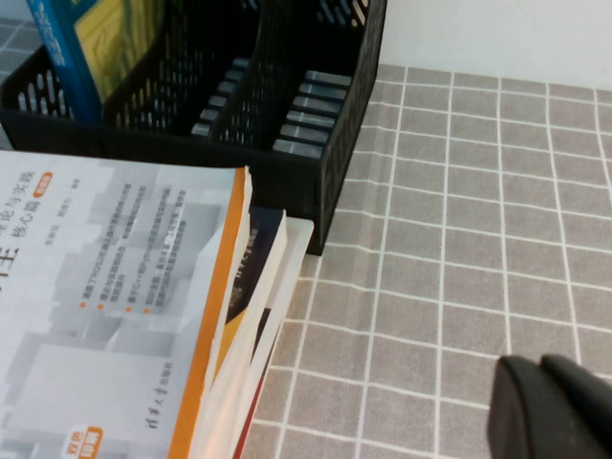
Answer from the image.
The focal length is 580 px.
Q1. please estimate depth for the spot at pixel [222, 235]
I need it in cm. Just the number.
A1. 30.4

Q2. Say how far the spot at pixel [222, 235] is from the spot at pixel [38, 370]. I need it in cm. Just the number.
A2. 10.6

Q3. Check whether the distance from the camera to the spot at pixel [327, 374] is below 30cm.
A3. no

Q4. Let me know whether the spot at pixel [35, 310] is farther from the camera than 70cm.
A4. no

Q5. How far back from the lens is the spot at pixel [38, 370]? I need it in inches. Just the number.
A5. 10.1

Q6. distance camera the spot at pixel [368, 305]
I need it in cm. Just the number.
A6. 42.9

